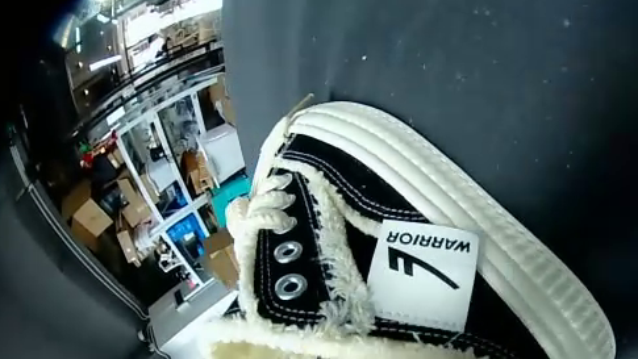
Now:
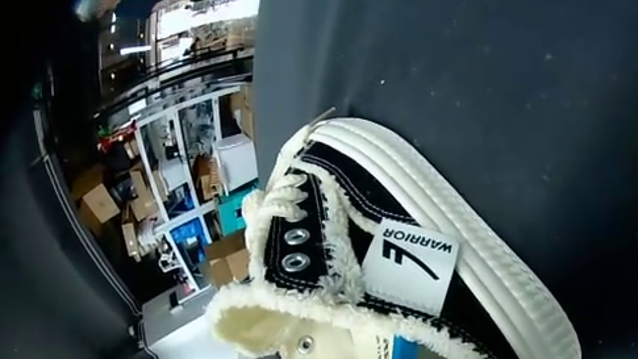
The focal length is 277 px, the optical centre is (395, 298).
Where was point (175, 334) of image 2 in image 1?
[185, 331]
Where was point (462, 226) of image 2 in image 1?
[477, 215]
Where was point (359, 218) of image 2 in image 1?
[357, 219]
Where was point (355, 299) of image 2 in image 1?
[365, 327]
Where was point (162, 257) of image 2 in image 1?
[162, 257]
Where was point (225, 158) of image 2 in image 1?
[211, 150]
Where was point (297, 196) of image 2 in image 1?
[284, 200]
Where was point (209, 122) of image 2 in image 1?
[191, 118]
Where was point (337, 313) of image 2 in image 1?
[346, 348]
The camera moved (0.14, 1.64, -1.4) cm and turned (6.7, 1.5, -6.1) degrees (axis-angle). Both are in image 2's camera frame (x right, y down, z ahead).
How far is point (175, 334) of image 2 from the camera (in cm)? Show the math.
In image 1: (185, 331)
Lens distortion: too large to triangulate
Depth by eye ≈ 240.6 cm
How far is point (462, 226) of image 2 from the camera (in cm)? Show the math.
In image 1: (477, 215)
Lens distortion: small
With the camera's turn undone = (477, 215) rotated by (-6.7, -1.5, 6.1) degrees = (474, 258)
Disparity in y = 258 − 226 = 32 px
Pixels from centre = 258 − 298 = -40 px
Depth = (focal length × move down − pixels from centre × move ahead) ÷ disparity = (277 × 1.64 − (-40) × (-1.4)) ÷ 32 = (454.28 − 56) ÷ 32 = 398.28 ÷ 32 = 12.4 cm
